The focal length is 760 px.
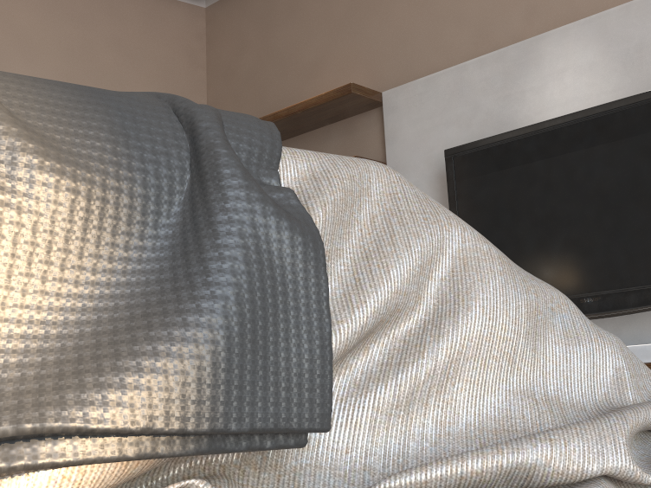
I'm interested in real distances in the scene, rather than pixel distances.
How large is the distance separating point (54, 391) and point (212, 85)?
4119mm

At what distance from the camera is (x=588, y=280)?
2.44m

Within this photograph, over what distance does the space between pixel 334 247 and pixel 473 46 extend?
271 cm

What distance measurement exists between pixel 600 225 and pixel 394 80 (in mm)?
1320

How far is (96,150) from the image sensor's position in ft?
1.59

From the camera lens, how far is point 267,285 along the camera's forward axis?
1.59 feet

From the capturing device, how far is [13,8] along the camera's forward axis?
12.8 ft

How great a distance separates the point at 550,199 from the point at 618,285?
39 cm

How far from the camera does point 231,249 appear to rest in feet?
1.57

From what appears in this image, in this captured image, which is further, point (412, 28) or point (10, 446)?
point (412, 28)

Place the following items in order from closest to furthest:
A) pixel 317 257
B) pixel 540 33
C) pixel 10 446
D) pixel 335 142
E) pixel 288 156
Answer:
pixel 10 446 → pixel 317 257 → pixel 288 156 → pixel 540 33 → pixel 335 142

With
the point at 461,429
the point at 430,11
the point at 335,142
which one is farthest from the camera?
the point at 335,142

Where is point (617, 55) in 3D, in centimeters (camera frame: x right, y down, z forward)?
(103, -67, 256)

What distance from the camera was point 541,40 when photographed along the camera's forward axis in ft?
9.17

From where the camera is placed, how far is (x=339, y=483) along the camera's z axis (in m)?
0.52

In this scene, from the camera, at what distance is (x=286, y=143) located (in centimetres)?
388

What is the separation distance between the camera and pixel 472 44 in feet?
10.1

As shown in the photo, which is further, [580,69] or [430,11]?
[430,11]

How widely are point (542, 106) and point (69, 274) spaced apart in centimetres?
257

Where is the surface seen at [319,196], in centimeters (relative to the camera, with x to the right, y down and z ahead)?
(0, -4, 58)

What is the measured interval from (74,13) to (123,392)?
13.2ft

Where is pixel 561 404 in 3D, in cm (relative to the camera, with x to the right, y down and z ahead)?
(18, 13, 59)
